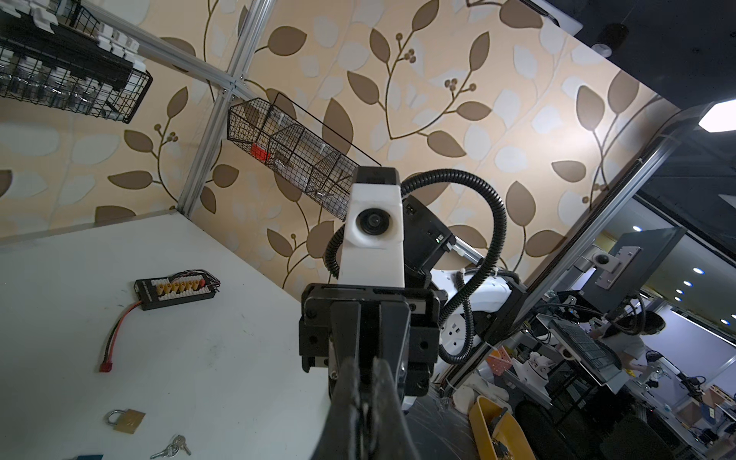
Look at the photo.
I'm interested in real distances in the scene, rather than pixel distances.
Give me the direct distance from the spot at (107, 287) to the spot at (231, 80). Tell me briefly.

Around 56.2 cm, point to point.

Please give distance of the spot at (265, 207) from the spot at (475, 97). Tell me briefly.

That's roughly 68.5 cm.

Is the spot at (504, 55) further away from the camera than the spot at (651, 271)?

yes

